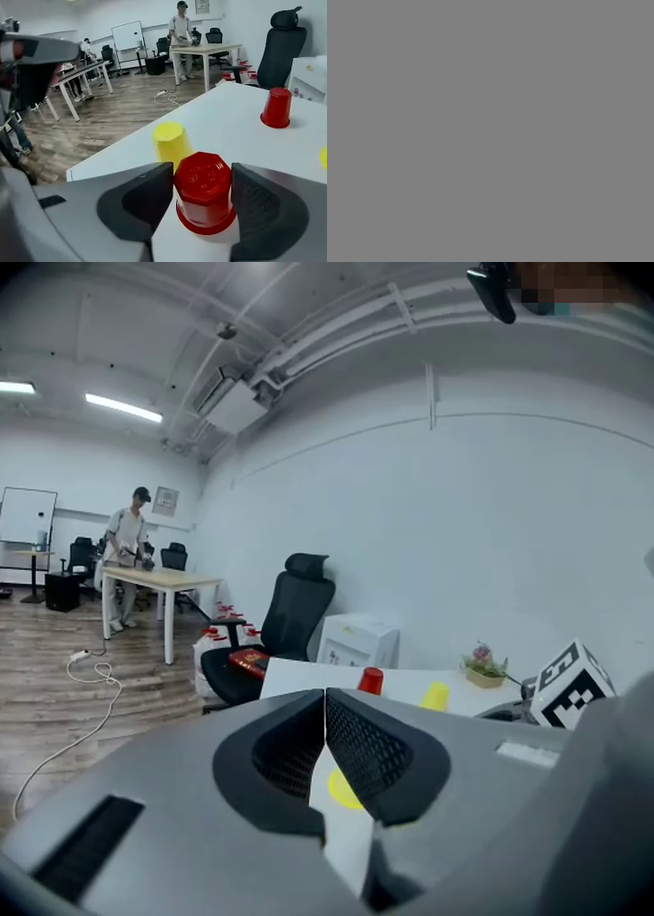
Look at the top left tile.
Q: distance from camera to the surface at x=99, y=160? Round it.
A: About 30 centimetres from the camera.
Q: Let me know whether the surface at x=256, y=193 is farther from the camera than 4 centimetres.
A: Yes
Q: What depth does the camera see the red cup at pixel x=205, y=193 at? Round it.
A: Around 9 centimetres.
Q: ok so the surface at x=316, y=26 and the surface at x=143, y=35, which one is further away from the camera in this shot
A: The surface at x=143, y=35 is the farther one.
